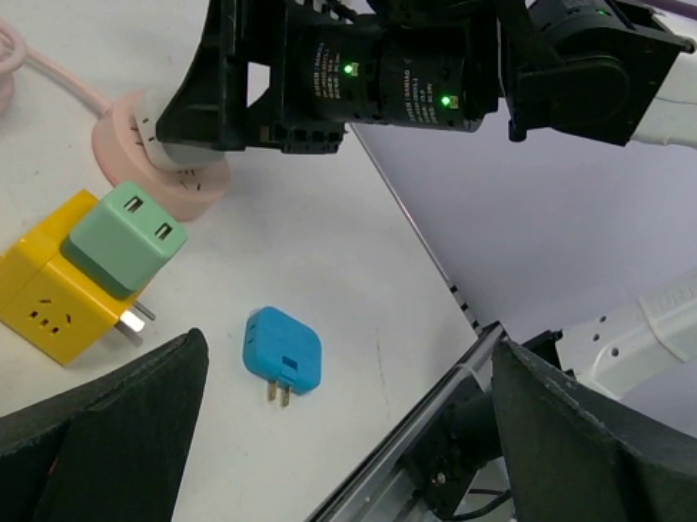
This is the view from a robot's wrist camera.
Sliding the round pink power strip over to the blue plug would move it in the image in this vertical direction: down.
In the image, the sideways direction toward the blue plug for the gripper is left.
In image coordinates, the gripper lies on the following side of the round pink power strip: right.
